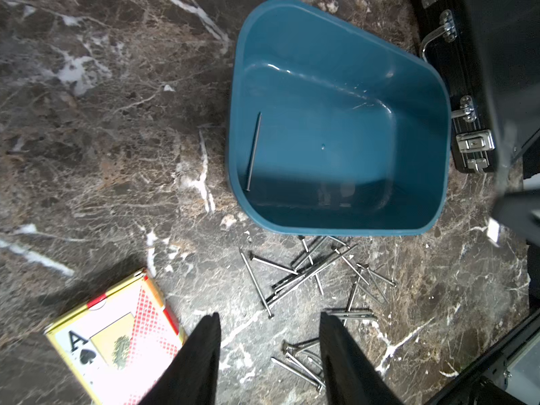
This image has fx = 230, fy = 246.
What is the two-direction offset between the gripper axis and the playing-card box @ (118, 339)? Answer in centimeters. Answer: 11.4 cm left; 7.8 cm down
Robot self-check: advance 2 cm in gripper direction; still short of the playing-card box? Answer: yes
